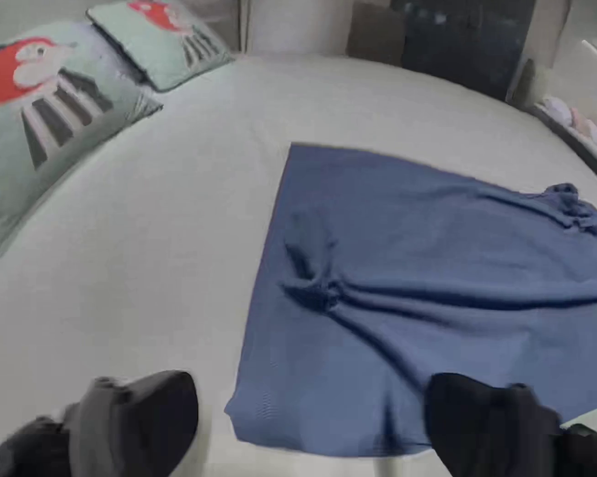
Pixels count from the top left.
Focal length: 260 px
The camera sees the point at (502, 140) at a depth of 46.7 cm.
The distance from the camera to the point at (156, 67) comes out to 53.1 cm.
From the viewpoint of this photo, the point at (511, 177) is 33.8 cm away.
